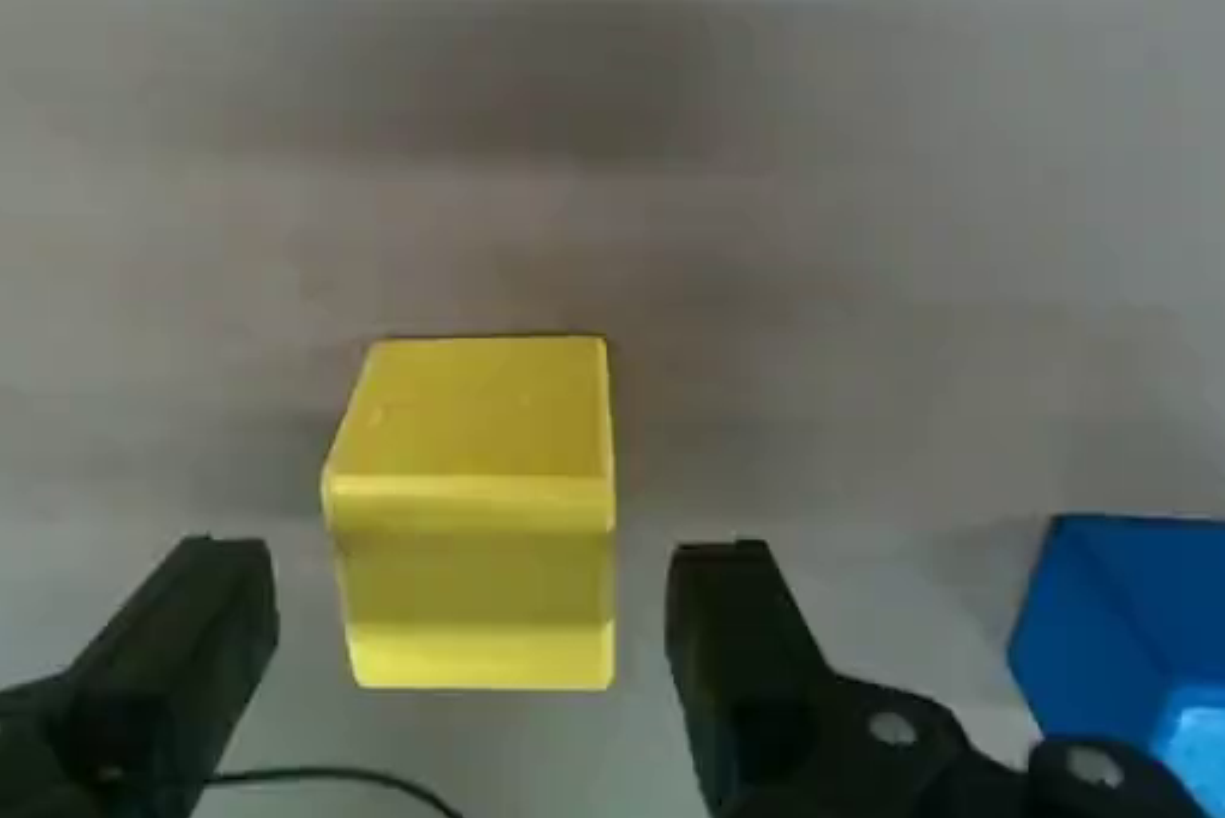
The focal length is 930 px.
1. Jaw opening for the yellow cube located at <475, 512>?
Best guess: 5 cm.
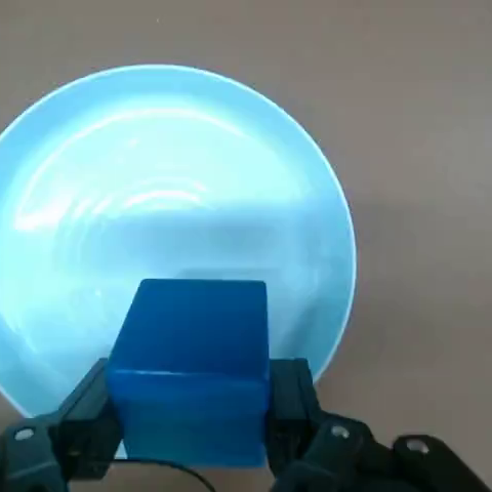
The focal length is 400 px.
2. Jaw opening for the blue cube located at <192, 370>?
Best guess: 5 cm.
